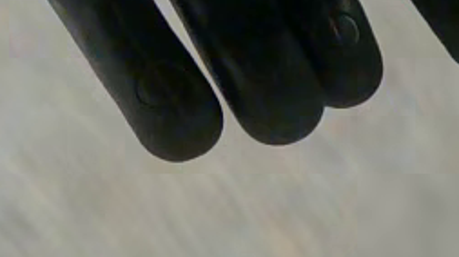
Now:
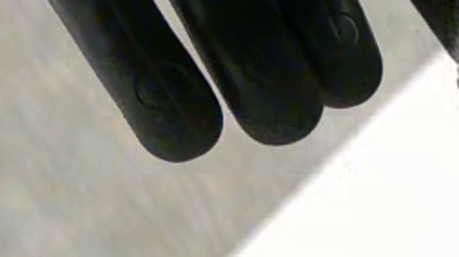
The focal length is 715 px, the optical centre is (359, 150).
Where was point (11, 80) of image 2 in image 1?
[164, 177]
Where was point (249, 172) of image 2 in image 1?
out of view
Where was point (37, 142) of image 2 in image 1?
[183, 246]
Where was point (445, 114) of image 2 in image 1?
out of view
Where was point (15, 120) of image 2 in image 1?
[163, 220]
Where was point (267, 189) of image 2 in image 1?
out of view
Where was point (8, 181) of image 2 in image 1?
out of view
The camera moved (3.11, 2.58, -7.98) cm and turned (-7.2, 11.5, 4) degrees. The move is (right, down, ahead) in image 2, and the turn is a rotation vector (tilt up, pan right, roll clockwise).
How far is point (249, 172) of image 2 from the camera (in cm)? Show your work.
Same point in image 1: out of view, so can't triangulate
Estimated depth: about 65.2 cm
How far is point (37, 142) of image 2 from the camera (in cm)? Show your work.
Same point in image 1: (183, 246)
Lens distortion: small
Corrected for the turn = (183, 246) rotated by (7.2, -11.5, -4) degrees = (28, 177)
Shift in y = 177 - 142 = 35 px
Pixels from centre = 177 - 150 = 27 px
Depth = (focal length * move down - pixels from centre * move ahead) / shift = (715 * 2.58 - 27 * (-7.98)) / 35 = (1844.7 - (-215.46)) / 35 = 2060.16 / 35 = 58.9 cm
